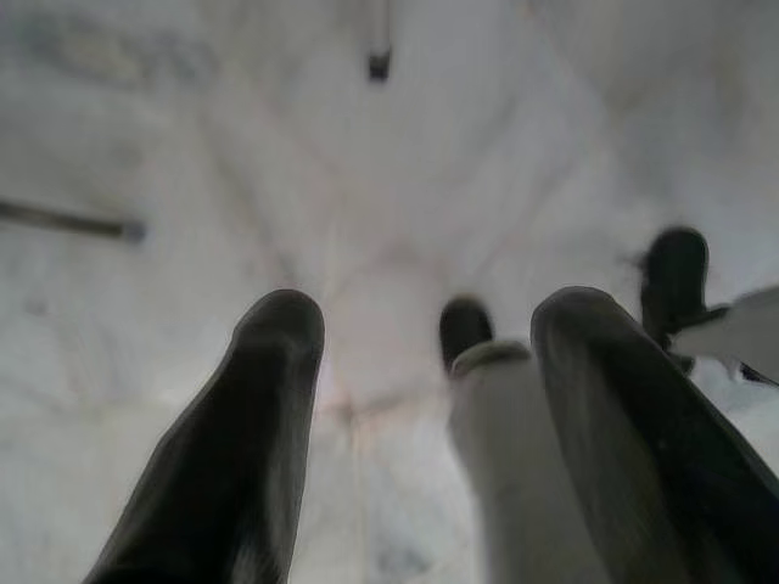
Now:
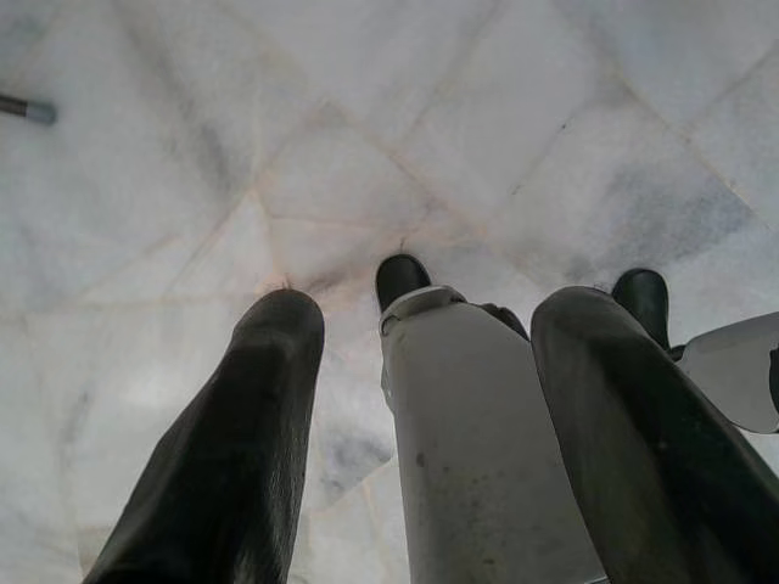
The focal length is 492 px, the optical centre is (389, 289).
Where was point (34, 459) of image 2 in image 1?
[100, 533]
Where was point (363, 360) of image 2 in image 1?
[413, 478]
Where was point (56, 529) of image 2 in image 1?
out of view
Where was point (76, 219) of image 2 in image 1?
[155, 326]
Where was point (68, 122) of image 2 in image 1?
[156, 239]
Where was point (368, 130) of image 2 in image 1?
[437, 271]
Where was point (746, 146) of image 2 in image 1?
out of view
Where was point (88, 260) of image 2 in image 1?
[163, 364]
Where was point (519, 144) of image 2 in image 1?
hidden
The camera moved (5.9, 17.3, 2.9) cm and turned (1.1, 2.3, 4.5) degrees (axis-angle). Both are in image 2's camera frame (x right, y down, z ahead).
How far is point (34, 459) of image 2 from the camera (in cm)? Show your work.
Match in image 1: (100, 533)
Lens distortion: small
With the camera's turn undone = (100, 533) rotated by (-1.1, -2.3, -4.5) degrees = (91, 575)
Shift in y = 575 − 459 = 116 px
Pixels from centre = 575 − 289 = 286 px
Depth = (focal length × move down − pixels from centre × move ahead) ÷ shift = (492 × 17.3 − 286 × 2.9) ÷ 116 = (8511.6 − 829.4) ÷ 116 = 7682.2 ÷ 116 = 66.2 cm
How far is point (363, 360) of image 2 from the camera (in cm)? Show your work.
Match in image 1: (413, 478)
Lens distortion: small
With the camera's turn undone = (413, 478) rotated by (-1.1, -2.3, -4.5) degrees = (409, 487)
Shift in y = 487 − 360 = 127 px
Pixels from centre = 487 − 289 = 198 px
Depth = (focal length × move down − pixels from centre × move ahead) ÷ shift = (492 × 17.3 − 198 × 2.9) ÷ 127 = (8511.6 − 574.2) ÷ 127 = 7937.4 ÷ 127 = 62.5 cm
